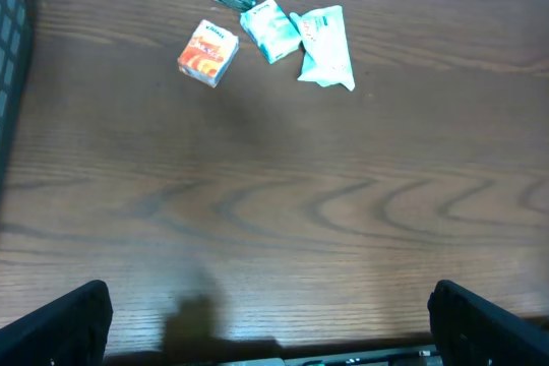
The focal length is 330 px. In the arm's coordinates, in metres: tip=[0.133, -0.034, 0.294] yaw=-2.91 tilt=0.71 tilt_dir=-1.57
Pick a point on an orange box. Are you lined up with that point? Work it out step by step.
Orange box: pixel (214, 45)
Spot straight below the gripper: (214, 272)
Gap right in the image: about -0.015 m
Gap up in the image: about 0.281 m
Image right, in the arm's axes = (cos(yaw), sin(yaw)) = (cos(-2.91), sin(-2.91)) = (-0.973, -0.230)
Image up, in the arm's axes = (-sin(yaw), cos(yaw)) = (0.230, -0.973)
Move = gap right * image right + gap up * image up = -0.015 * (-0.973, -0.230) + 0.281 * (0.230, -0.973) = (0.079, -0.270) m
Goal = tip + move = (0.133, -0.034) + (0.079, -0.270) = (0.212, -0.304) m
Length of the move = sqrt(0.079^2 + (-0.270)^2) = 0.281 m
Lined up (within 0.02 m)? 0.281 >= 0.02, so no
